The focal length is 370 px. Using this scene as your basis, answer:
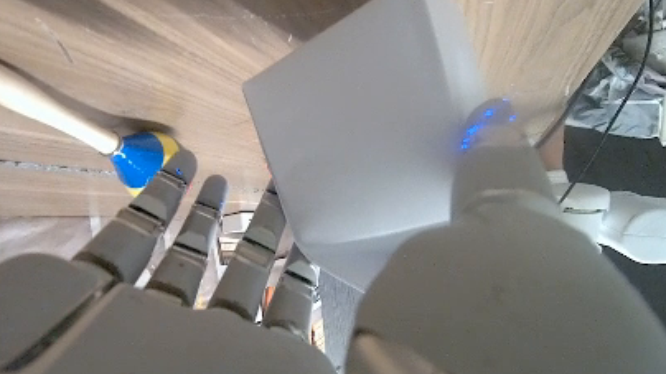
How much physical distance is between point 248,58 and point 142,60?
0.195ft

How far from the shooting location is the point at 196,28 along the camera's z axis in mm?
182

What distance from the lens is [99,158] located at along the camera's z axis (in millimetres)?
326

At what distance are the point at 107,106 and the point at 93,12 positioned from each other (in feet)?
0.314

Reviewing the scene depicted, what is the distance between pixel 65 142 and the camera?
0.901ft

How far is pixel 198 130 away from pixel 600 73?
69.12 inches

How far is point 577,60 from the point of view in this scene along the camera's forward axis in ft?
1.144

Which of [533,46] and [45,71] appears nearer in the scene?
[45,71]

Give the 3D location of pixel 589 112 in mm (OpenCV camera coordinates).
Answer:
(1050, -275, 1791)

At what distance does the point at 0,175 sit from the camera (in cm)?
31.1

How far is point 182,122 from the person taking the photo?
0.288m

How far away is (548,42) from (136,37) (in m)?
0.276

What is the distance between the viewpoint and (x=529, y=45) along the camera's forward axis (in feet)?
0.979

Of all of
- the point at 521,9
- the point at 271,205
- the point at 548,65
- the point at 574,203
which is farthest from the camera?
the point at 574,203

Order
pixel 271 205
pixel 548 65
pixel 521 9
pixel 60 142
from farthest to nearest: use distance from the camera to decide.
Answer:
pixel 548 65
pixel 60 142
pixel 521 9
pixel 271 205

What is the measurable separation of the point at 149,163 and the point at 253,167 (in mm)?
228

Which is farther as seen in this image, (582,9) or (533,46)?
(533,46)

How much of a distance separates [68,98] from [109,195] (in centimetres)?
31.1

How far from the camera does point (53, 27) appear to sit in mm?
153

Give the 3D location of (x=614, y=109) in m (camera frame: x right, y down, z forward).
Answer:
(1.103, -0.275, 1.731)

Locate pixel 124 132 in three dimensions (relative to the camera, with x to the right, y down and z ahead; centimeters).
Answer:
(-17.0, -4.1, 28.0)

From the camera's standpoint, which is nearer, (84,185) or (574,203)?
(84,185)

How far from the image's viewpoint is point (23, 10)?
0.459 feet
